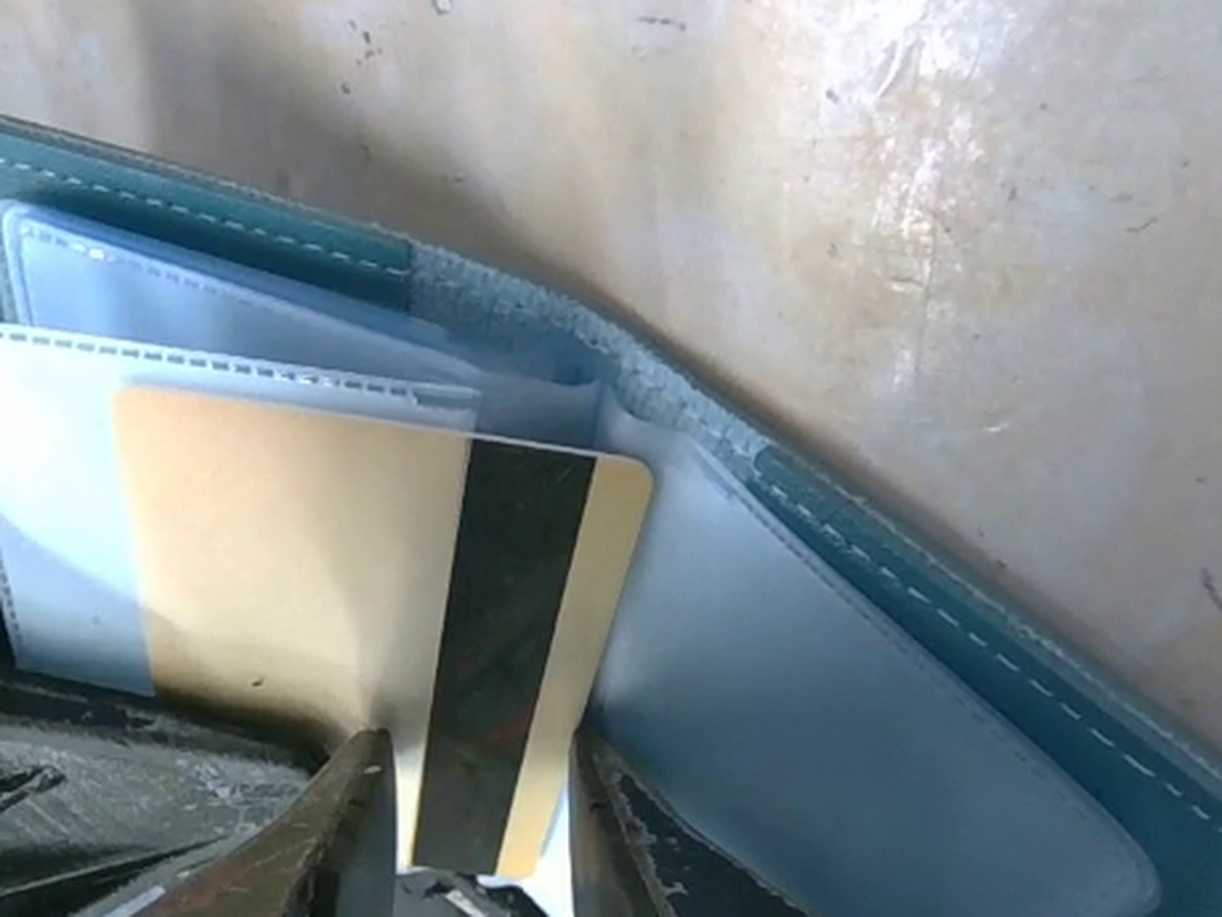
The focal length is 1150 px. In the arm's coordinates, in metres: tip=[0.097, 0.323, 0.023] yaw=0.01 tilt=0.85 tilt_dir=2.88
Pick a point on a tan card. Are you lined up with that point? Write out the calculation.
Tan card: pixel (280, 546)
Spot straight below the gripper: (485, 750)
Offset right in the image ≈ -0.016 m
Offset up in the image ≈ 0.032 m
Image right, in the arm's axes = (cos(yaw), sin(yaw)) = (cos(0.01), sin(0.01)) = (1.000, 0.010)
Image up, in the arm's axes = (-sin(yaw), cos(yaw)) = (-0.010, 1.000)
Move = offset right × image right + offset up × image up = -0.016 × (1.000, 0.010) + 0.032 × (-0.010, 1.000) = (-0.016, 0.032) m
New position = tip + move = (0.097, 0.323) + (-0.016, 0.032) = (0.081, 0.355) m
Distance to move = √((-0.016)² + 0.032²) = 0.036 m
Lined up (within 0.02 m)? 0.036 ≥ 0.02, so no
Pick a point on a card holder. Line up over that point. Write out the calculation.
Card holder: pixel (1002, 750)
Spot straight below the gripper: (485, 750)
Offset right in the image ≈ 0.057 m
Offset up in the image ≈ 0.036 m
Image right, in the arm's axes = (cos(yaw), sin(yaw)) = (cos(0.01), sin(0.01)) = (1.000, 0.010)
Image up, in the arm's axes = (-sin(yaw), cos(yaw)) = (-0.010, 1.000)
Move = offset right × image right + offset up × image up = 0.057 × (1.000, 0.010) + 0.036 × (-0.010, 1.000) = (0.057, 0.037) m
New position = tip + move = (0.097, 0.323) + (0.057, 0.037) = (0.154, 0.360) m
Distance to move = √(0.057² + 0.037²) = 0.068 m
Lined up already (within 0.02 m)? 0.068 ≥ 0.02, so no
